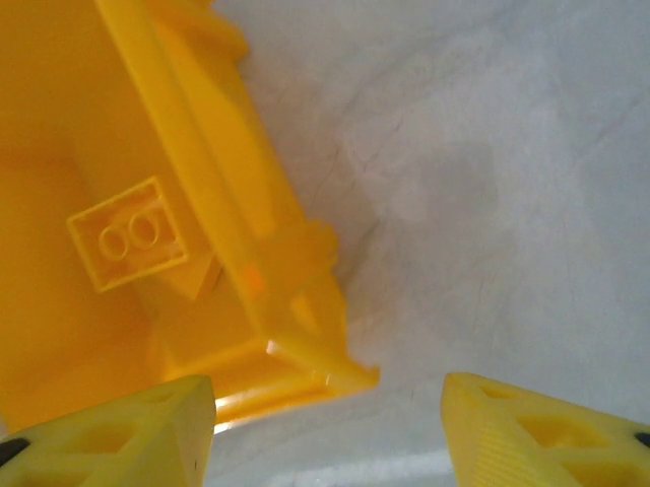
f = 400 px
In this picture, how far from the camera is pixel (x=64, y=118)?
189 mm.
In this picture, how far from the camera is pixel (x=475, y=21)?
143 mm.
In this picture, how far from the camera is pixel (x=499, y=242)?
153 mm.
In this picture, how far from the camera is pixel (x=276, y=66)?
167 mm.
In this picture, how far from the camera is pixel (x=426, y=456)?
176 mm.
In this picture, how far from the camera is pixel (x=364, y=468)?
187 mm.
